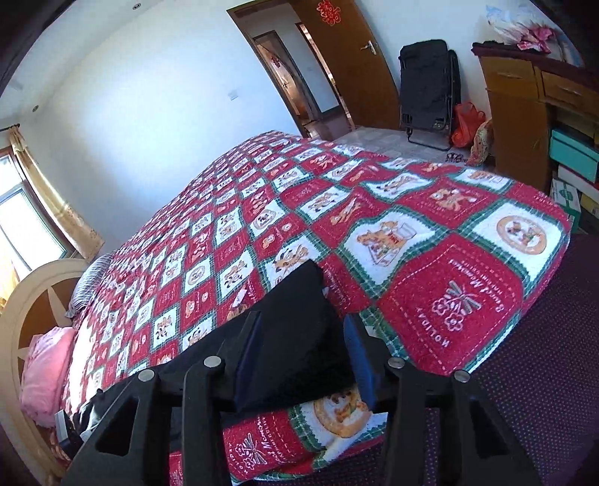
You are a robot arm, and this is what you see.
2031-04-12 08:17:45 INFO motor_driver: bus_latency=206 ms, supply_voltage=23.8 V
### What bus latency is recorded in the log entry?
206 ms

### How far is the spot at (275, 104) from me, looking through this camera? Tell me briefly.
The camera sees the spot at (275, 104) at a depth of 2.07 meters.

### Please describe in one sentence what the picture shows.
The picture shows a bedroom in which two black grippers are positioned over a dark cloth on a bed with a red, white and green patterned cover, with an open door, a folded black item and a wooden desk in the background.

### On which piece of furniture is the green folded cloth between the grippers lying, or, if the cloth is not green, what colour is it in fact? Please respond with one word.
Black

